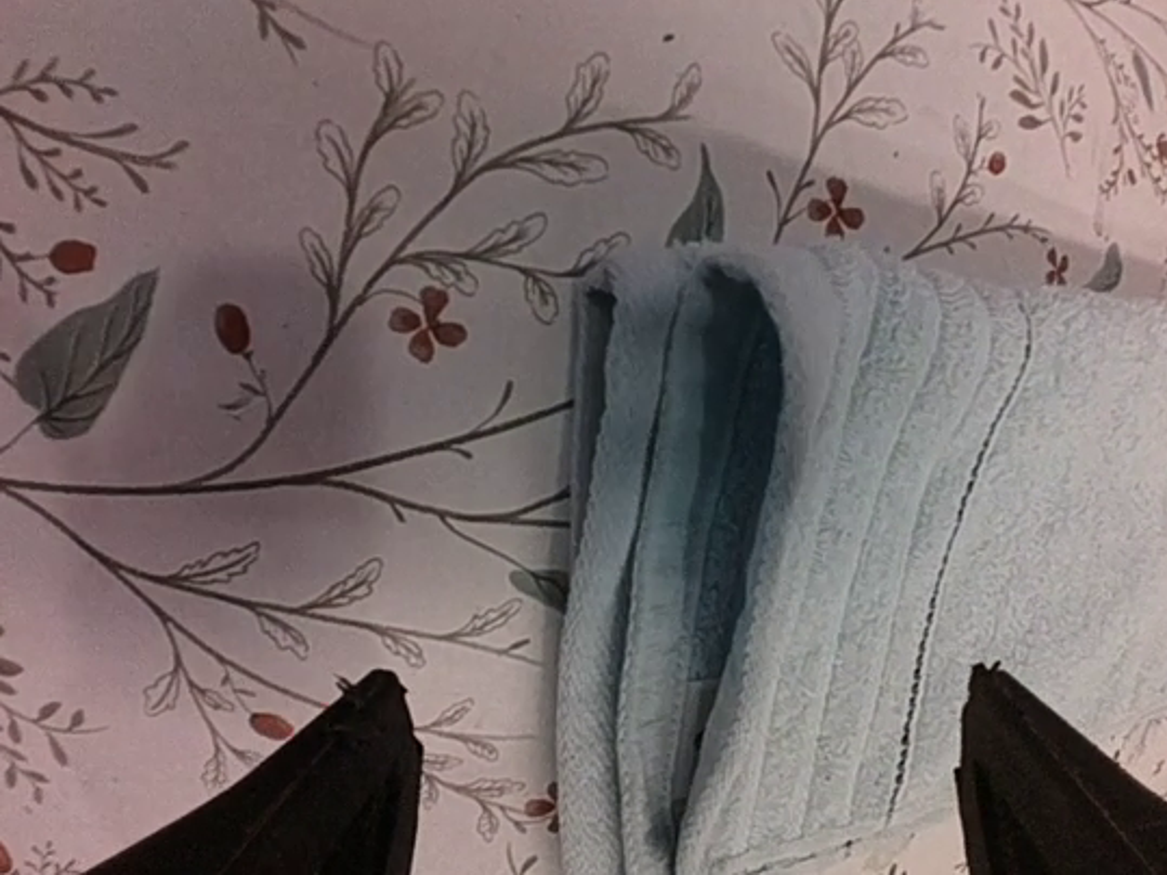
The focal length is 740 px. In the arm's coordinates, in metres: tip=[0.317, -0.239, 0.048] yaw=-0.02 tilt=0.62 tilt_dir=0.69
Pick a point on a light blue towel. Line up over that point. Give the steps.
Light blue towel: at (869, 475)
Going straight down, the gripper lands at: (597, 627)
Offset right in the image ≈ 0.052 m
Offset up in the image ≈ 0.024 m
Image right, in the arm's axes = (cos(yaw), sin(yaw)) = (cos(-0.02), sin(-0.02)) = (1.000, -0.020)
Image up, in the arm's axes = (-sin(yaw), cos(yaw)) = (0.020, 1.000)
Move = offset right * image right + offset up * image up = 0.052 * (1.000, -0.020) + 0.024 * (0.020, 1.000) = (0.052, 0.023) m
New position = tip + move = (0.317, -0.239) + (0.052, 0.023) = (0.369, -0.216) m
Distance to move = sqrt(0.052^2 + 0.023^2) = 0.057 m
Already lined up (within 0.02 m)? 0.057 >= 0.02, so no
